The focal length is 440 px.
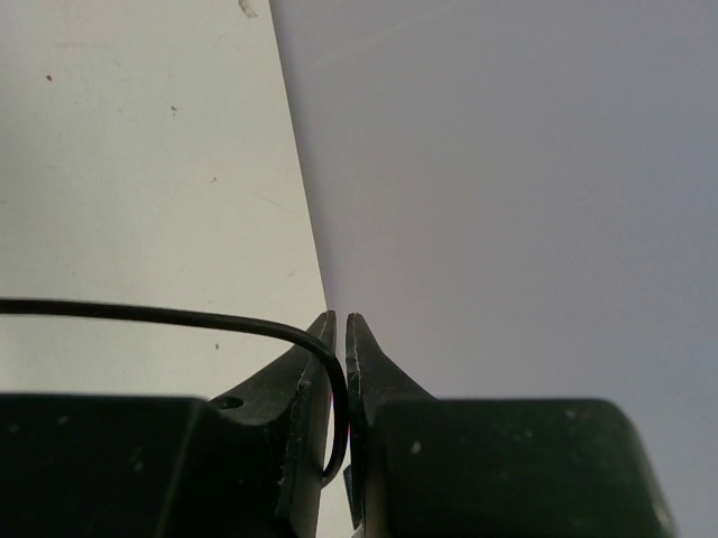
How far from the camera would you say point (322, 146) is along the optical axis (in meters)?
0.669

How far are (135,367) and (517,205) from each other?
467 millimetres

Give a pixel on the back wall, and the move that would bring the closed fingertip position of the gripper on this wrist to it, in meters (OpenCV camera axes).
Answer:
[505, 168], offset (0.184, -0.147, 0.383)

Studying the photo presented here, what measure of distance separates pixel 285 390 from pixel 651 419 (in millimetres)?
564

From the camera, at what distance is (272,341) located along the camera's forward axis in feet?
1.993

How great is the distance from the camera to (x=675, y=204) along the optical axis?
1.473ft

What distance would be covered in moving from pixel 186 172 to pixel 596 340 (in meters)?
0.523

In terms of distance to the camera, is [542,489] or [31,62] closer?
[542,489]

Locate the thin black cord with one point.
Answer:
(169, 315)

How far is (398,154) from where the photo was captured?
604mm

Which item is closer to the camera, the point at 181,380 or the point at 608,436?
the point at 608,436

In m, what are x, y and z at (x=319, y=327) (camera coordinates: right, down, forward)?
(-0.012, 0.016, 0.133)

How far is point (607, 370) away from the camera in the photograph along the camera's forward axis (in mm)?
515

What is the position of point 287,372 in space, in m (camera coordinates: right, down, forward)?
(-0.015, 0.021, 0.093)

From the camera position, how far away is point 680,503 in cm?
50.2

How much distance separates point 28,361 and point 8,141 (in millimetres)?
189

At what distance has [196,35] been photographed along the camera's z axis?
0.541 metres

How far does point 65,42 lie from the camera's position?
415mm

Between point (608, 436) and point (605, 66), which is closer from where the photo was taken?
point (608, 436)
